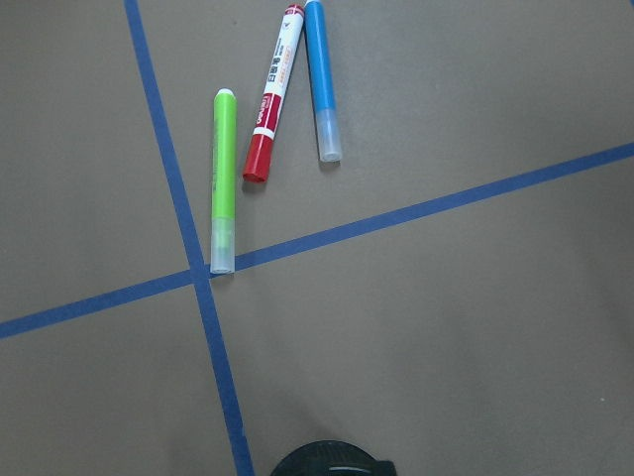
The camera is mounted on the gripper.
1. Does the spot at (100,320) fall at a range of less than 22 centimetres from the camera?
No
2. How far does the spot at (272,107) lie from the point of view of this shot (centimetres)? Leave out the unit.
32.6
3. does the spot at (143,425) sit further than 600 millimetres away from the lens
No
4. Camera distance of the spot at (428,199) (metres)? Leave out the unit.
0.323
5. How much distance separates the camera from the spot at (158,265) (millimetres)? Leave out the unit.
305
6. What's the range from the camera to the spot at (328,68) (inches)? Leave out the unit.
13.3
